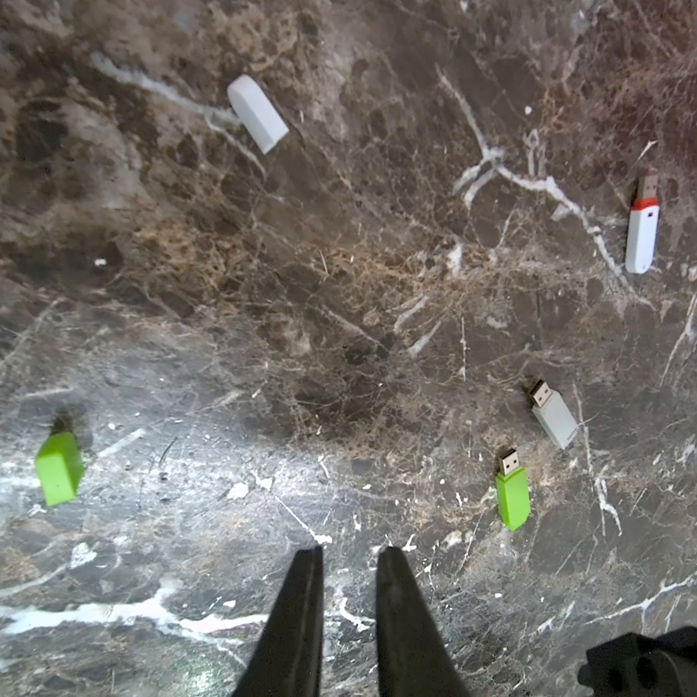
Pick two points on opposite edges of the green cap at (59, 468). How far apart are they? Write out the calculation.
Physical size ≈ 2.1 cm
Opposite edges: (50, 436), (69, 500)
Size in pixels = √((69 - 50)² + (500 - 436)²) = 67 px
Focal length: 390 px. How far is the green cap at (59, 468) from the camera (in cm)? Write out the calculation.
Distance = focal length × physical size / size in pixels = 390 × 2.1 / 67 = 12.2 cm
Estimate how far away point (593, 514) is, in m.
0.312
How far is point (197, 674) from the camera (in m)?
0.193
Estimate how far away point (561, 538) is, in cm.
30.1
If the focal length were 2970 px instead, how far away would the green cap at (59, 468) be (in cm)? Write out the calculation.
Distance = focal length × physical size / size in pixels = 2970 × 2.1 / 67 = 93.1 cm
